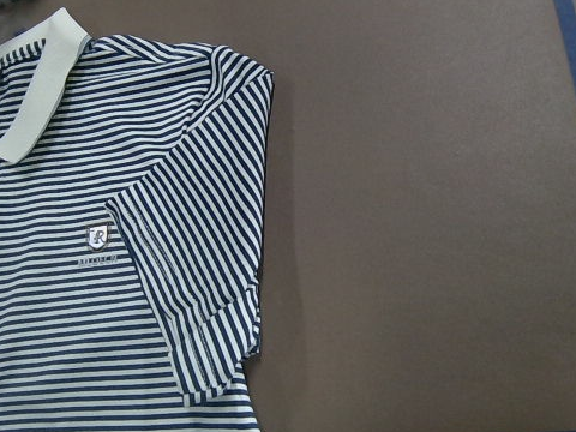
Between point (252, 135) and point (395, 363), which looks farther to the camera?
point (252, 135)

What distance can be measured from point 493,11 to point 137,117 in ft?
0.83

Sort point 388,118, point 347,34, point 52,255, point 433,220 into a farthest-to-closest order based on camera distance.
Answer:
point 52,255 > point 347,34 > point 388,118 > point 433,220

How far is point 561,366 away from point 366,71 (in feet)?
0.69

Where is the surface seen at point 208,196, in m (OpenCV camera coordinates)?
(-0.053, -0.013, 0.370)

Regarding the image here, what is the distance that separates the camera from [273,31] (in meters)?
0.40

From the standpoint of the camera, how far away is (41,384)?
1.232 feet

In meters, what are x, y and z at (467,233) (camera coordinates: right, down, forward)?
(0.103, 0.010, 0.318)

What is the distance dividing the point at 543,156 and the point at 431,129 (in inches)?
2.59

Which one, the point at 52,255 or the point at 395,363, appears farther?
the point at 52,255

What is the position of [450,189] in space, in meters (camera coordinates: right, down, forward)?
(0.096, -0.016, 0.327)

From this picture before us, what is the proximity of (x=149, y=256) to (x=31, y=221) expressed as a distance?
10.6 centimetres

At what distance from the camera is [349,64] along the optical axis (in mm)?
369

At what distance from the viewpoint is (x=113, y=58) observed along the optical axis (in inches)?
16.70

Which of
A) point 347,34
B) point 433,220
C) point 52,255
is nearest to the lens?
point 433,220

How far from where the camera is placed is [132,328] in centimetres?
36.5

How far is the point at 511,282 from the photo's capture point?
0.30 meters

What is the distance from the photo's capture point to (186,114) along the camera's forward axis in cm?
39.0

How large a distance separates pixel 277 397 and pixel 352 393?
0.148 ft

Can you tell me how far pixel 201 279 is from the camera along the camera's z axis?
0.35 m

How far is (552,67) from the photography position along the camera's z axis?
0.33 meters

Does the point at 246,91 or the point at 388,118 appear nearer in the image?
the point at 388,118

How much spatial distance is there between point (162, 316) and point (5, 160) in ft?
0.60
